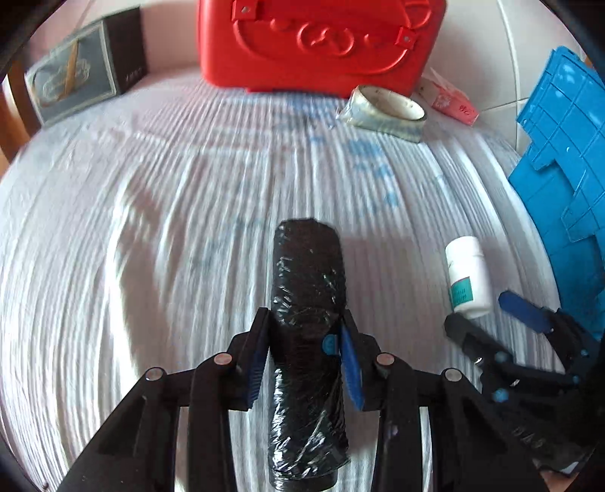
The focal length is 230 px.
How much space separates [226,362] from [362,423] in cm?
9.5

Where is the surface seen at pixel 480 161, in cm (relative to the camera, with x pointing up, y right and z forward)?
(15.4, 29.1, 27.1)

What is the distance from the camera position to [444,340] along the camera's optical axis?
0.450 feet

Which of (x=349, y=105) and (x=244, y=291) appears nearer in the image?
(x=244, y=291)

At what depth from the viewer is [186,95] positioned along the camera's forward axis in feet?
0.76

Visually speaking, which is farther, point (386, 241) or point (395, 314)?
point (386, 241)

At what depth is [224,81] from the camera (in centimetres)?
20.1

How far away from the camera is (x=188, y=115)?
8.23 inches

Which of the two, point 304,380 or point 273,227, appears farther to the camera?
point 273,227

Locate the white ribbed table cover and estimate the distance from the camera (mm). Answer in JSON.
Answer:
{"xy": [151, 227], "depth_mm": 143}

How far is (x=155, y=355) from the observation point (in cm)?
10.8

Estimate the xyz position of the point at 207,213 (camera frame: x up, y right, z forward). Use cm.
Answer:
(3.0, -6.8, 15.5)

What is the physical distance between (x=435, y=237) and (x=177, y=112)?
1.023 feet

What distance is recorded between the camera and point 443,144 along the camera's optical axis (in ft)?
0.86

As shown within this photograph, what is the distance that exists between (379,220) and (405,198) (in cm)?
4.5

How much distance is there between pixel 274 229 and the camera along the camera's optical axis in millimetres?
157

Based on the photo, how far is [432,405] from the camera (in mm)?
59

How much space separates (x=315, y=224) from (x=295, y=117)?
163mm

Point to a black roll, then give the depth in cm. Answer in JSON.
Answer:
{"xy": [308, 341], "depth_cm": 10.0}

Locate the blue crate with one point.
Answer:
[560, 159]
